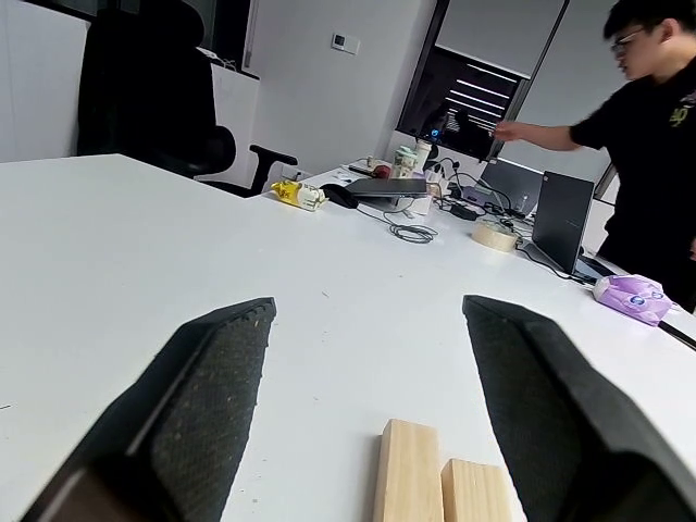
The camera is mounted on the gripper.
Question: Estimate how far from the lens the spot at pixel [647, 289] is. Give it in millimeters. Number only.
Answer: 681

Question: Which lies at the greater depth: the spot at pixel [533, 319] or the spot at pixel [296, 327]?
Answer: spot at pixel [296, 327]

Question: How far is the spot at pixel [73, 137] from where the picture was taken? Give it in millimeters. Number only.
Answer: 1134

Question: What is the true 3D distance from the spot at pixel [26, 303] to the spot at pixel [375, 375]? Give it in millimeters. Number only.
Answer: 264

